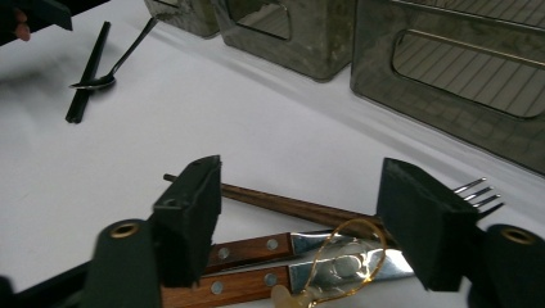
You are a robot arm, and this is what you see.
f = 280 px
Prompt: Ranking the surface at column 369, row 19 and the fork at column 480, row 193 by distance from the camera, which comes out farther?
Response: surface at column 369, row 19

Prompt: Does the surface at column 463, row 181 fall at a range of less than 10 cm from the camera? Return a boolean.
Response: false

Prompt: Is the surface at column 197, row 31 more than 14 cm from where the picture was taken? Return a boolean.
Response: true

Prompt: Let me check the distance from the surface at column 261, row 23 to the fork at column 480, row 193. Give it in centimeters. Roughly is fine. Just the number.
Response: 28

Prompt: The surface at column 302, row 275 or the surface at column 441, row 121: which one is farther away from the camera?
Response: surface at column 441, row 121

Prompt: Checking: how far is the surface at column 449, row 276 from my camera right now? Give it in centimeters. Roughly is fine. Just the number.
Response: 7

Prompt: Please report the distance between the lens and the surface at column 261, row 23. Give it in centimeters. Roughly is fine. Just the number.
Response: 33

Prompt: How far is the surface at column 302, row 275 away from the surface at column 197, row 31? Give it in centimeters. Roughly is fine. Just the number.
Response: 31

